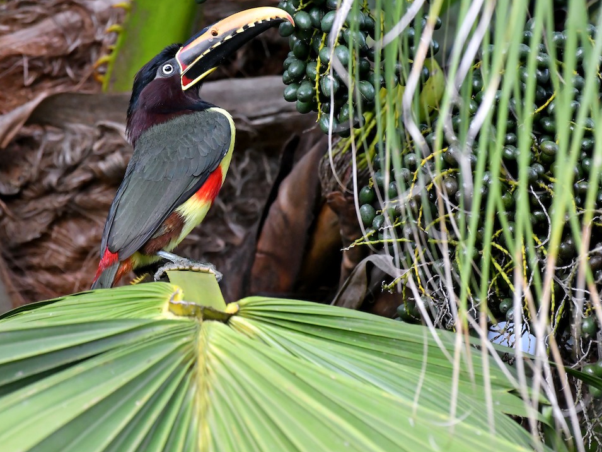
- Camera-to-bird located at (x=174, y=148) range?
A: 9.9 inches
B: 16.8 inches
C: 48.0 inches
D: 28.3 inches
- D
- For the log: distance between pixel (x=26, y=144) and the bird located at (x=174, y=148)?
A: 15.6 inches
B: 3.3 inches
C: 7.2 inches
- C
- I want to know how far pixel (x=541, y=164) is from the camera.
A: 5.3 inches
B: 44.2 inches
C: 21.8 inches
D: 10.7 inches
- C
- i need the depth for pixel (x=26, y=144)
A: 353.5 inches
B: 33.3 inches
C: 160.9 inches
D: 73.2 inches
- B
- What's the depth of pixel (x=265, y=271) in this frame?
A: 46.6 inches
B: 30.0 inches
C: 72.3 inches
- B
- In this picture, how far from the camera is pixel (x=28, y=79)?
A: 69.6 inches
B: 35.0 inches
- B
